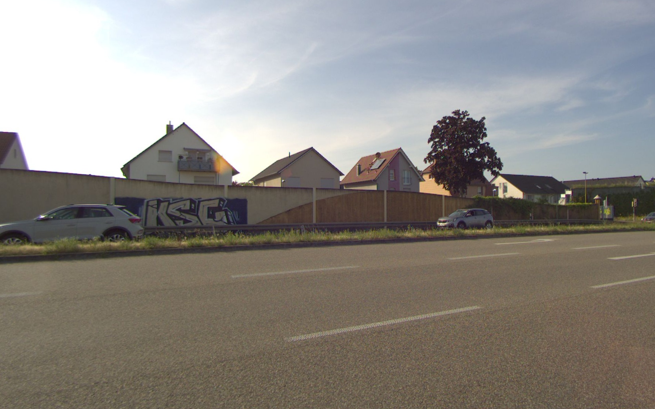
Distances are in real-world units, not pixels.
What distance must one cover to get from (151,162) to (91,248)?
33.4 metres

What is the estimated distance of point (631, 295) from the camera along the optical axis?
5.78 metres

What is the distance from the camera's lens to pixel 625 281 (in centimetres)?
683

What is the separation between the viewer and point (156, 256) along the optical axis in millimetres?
9694

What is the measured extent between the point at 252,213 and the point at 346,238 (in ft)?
38.6

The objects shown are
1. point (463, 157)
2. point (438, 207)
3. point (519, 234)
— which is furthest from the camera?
point (463, 157)

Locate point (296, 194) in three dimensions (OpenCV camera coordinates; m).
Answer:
(-2.09, -0.65, 24.99)

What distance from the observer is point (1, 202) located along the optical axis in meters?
18.2

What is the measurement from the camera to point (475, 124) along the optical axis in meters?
36.6

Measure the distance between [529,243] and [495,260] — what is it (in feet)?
15.2

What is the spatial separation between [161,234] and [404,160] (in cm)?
4758

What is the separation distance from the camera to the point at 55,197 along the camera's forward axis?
19.2 m

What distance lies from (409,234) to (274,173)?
3576 centimetres

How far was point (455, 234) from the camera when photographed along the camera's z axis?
15595 mm

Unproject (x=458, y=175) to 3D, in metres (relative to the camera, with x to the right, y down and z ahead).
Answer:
(13.69, -2.95, 37.59)

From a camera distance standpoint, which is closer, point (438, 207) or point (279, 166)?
point (438, 207)

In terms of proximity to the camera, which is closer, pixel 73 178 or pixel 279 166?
pixel 73 178

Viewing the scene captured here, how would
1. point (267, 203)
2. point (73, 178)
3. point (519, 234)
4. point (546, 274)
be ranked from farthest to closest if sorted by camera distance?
point (267, 203) → point (73, 178) → point (519, 234) → point (546, 274)

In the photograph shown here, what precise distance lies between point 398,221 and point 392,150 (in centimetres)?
2946

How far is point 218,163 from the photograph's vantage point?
142 ft

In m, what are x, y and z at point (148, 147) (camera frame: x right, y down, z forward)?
(-19.36, -5.93, 40.26)

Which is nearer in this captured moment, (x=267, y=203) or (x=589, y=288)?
(x=589, y=288)

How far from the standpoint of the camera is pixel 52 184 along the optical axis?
753 inches
